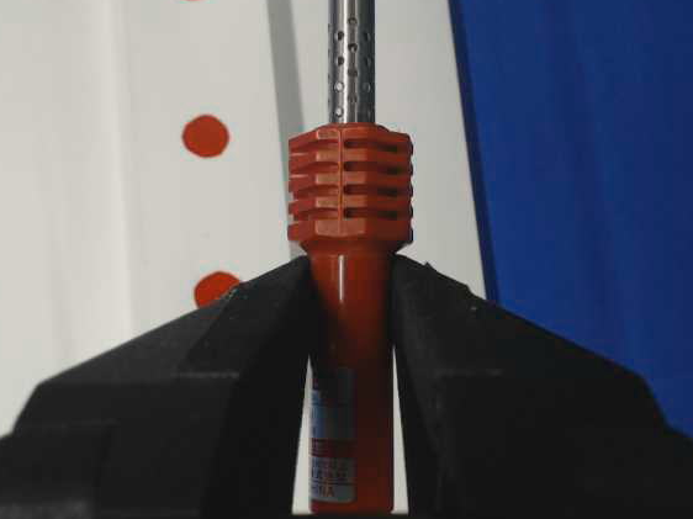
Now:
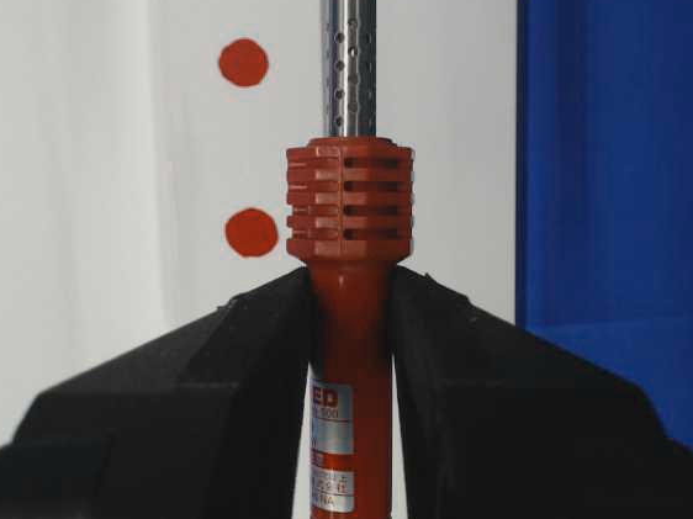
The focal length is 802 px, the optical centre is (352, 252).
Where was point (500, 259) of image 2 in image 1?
hidden
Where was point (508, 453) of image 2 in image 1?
on the gripper
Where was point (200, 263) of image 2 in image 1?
hidden
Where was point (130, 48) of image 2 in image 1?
[100, 127]
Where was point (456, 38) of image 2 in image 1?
[403, 114]
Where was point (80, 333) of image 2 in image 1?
hidden
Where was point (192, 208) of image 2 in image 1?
[158, 272]
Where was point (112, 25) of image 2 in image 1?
[85, 107]
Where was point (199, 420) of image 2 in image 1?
on the gripper
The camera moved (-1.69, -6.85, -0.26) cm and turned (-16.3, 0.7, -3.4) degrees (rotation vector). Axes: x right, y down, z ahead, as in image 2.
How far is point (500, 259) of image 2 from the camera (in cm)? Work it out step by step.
Match in image 1: hidden, so can't triangulate
Depth ≈ 33.9 cm
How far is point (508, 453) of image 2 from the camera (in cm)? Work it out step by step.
Match in image 1: it moves with the camera, so can't triangulate
Depth ≈ 7.3 cm
